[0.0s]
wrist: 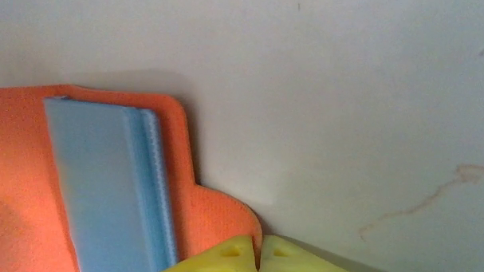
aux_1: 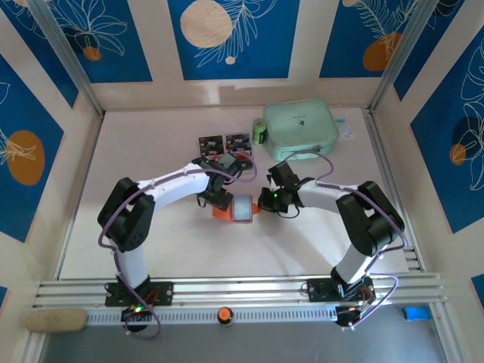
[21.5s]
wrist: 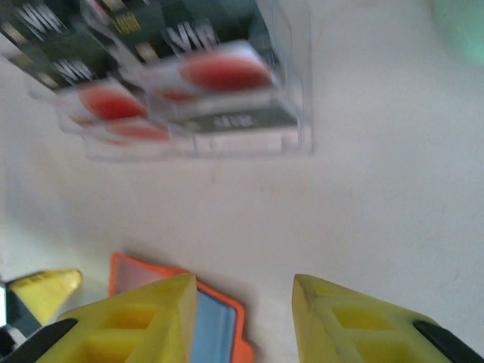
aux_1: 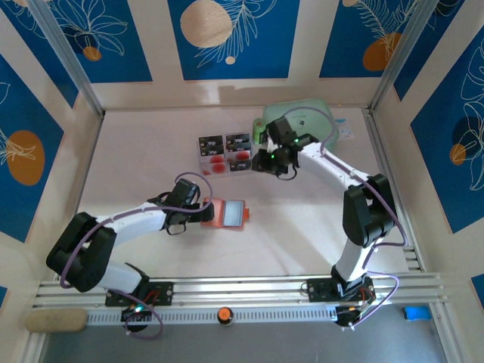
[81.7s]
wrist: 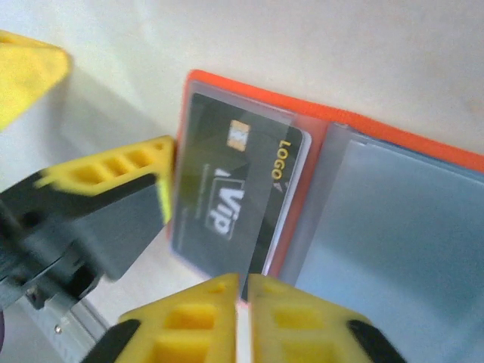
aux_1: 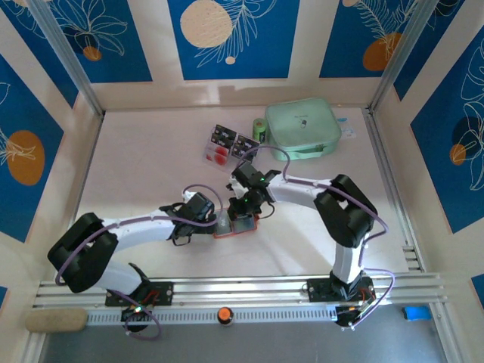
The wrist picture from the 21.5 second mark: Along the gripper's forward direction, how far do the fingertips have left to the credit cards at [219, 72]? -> 4.3in
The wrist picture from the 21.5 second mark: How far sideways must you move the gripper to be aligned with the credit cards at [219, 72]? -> 0.6in to the left
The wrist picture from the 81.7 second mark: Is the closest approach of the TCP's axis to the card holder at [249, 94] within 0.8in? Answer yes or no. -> no
